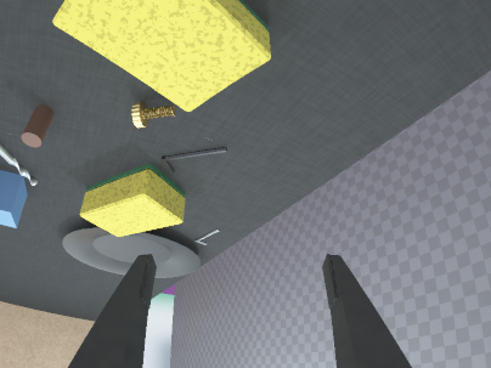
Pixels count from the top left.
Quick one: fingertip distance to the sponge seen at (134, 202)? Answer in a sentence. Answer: The sponge seen at (134, 202) sits 19.8 cm from the gripper's fingertips.
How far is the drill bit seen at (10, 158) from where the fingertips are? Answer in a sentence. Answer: The drill bit seen at (10, 158) sits 28.4 cm from the gripper's fingertips.
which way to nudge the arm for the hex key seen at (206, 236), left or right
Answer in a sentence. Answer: Relative to my fingers, the hex key seen at (206, 236) is on my left.
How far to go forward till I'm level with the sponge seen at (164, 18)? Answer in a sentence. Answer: The remaining forward travel before the fingers are even with the sponge seen at (164, 18) is 9.2 cm.
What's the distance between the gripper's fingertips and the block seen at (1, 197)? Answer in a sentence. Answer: The block seen at (1, 197) sits 30.8 cm from the gripper's fingertips.
